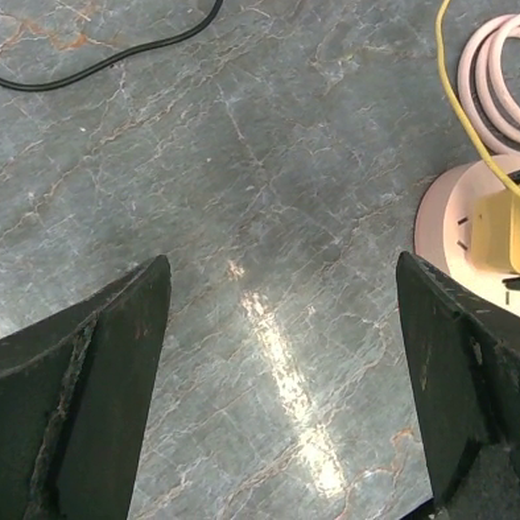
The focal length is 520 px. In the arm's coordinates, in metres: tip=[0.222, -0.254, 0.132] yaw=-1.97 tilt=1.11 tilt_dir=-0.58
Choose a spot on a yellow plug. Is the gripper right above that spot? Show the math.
Yellow plug: pixel (508, 246)
Where the gripper would land: (205, 286)
Gap right in the picture ≈ 0.127 m
Gap up in the picture ≈ 0.016 m
Picture right, in the arm's axes = (cos(yaw), sin(yaw)) = (cos(-1.97), sin(-1.97)) = (-0.389, -0.921)
Picture up, in the arm's axes = (-sin(yaw), cos(yaw)) = (0.921, -0.389)
Move = gap right * picture right + gap up * picture up = 0.127 * (-0.389, -0.921) + 0.016 * (0.921, -0.389) = (-0.035, -0.123) m
Target = tip + move = (0.222, -0.254) + (-0.035, -0.123) = (0.187, -0.377) m
Length of the move = sqrt((-0.035)^2 + (-0.123)^2) = 0.128 m
Lined up (within 0.02 m)? 0.128 >= 0.02, so no
